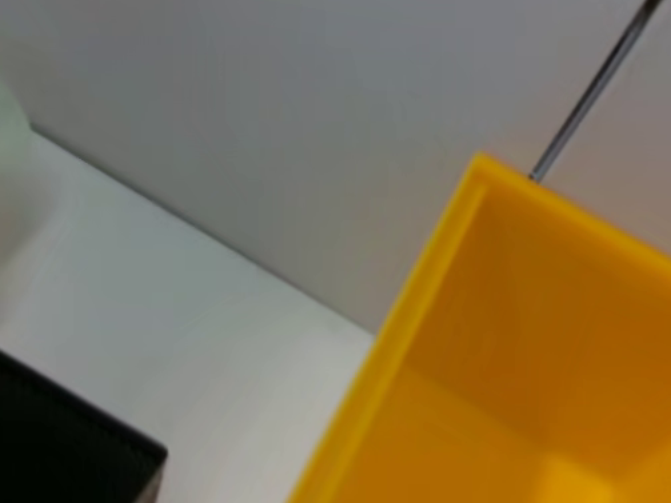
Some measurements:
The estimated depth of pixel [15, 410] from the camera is 21.6 cm.
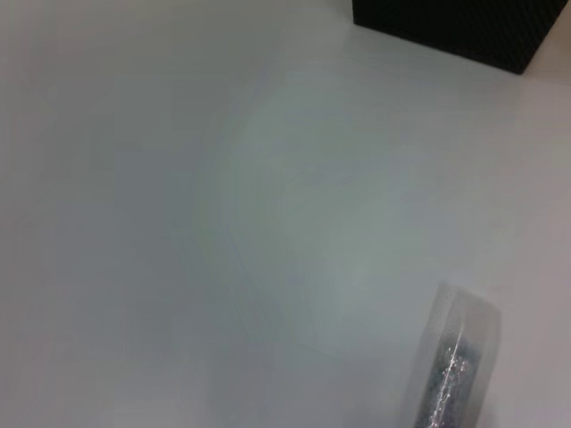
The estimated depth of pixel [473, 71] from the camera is 22.1 cm.
